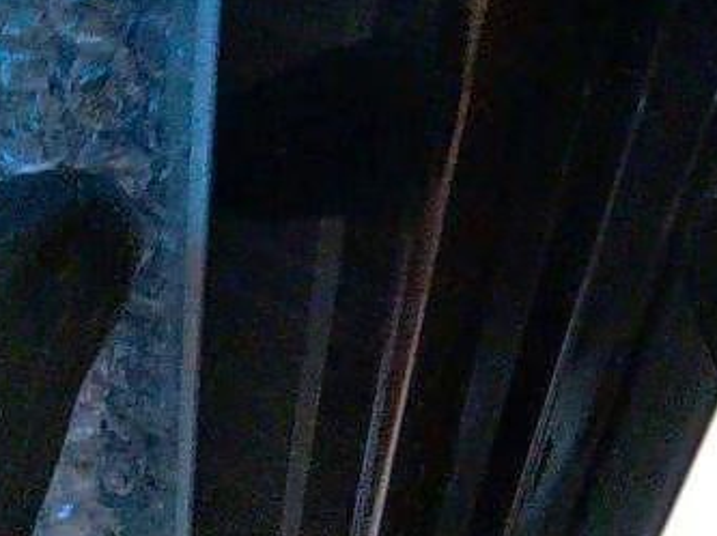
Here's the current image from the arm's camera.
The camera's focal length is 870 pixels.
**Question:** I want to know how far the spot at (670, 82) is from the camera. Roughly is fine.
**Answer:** Around 10 centimetres

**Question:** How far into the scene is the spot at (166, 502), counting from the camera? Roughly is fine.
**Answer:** Around 15 centimetres

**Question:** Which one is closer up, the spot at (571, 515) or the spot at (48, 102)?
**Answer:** The spot at (48, 102)

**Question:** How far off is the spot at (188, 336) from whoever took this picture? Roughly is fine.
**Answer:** Around 12 centimetres

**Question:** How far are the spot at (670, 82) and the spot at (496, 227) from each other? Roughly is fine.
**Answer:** Around 3 centimetres

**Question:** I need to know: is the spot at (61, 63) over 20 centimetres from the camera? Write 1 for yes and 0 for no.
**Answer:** 0

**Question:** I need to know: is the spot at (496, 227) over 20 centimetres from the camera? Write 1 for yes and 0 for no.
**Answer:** 0

